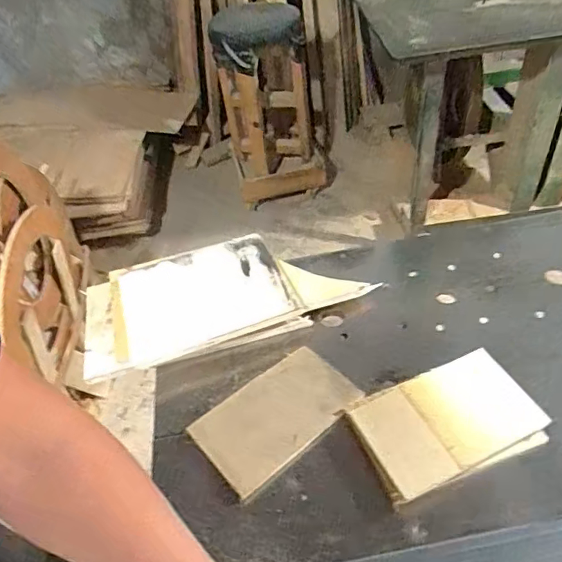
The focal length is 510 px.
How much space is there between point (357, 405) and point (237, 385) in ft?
0.527

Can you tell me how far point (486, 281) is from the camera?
76.1 cm

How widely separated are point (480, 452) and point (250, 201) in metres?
1.592

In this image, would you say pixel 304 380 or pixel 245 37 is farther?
pixel 245 37

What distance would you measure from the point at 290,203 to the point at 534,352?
144.1 centimetres

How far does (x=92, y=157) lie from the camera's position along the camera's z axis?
6.683 feet

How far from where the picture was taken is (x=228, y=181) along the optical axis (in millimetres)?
2143

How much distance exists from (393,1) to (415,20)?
141 mm

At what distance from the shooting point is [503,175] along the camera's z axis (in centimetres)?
170.2

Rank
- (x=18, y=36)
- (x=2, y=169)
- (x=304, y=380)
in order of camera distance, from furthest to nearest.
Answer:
(x=18, y=36) → (x=2, y=169) → (x=304, y=380)

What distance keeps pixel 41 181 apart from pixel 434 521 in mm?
1321

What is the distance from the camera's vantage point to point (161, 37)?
236.9 centimetres

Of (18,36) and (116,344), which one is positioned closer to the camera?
(116,344)

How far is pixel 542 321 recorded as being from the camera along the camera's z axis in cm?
69.7

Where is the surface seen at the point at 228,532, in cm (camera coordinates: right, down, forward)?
(-5.6, 26.7, 54.3)

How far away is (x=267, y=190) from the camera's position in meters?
2.010

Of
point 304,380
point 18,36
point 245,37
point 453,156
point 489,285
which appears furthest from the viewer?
point 18,36

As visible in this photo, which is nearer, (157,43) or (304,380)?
(304,380)

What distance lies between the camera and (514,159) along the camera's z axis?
163.9cm

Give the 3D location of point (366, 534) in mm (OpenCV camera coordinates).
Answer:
(89, 264, 535)

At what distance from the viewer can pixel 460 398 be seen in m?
0.600

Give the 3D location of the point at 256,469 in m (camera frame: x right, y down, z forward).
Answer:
(-0.028, 0.214, 0.581)

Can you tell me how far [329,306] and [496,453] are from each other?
0.292 meters
